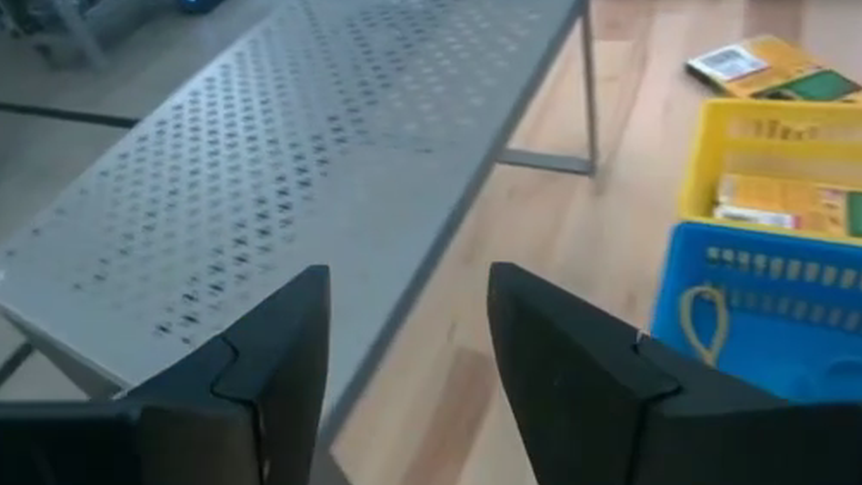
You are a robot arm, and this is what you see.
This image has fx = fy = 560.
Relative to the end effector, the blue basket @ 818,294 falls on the right.
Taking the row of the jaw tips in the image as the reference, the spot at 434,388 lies below it.
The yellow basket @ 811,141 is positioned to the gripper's right.
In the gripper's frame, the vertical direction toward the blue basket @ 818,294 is down.
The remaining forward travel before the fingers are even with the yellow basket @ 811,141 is 239 millimetres.
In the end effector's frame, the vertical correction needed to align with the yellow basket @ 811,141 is 33 millimetres down.
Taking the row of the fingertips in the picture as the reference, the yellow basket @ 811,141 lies above it.
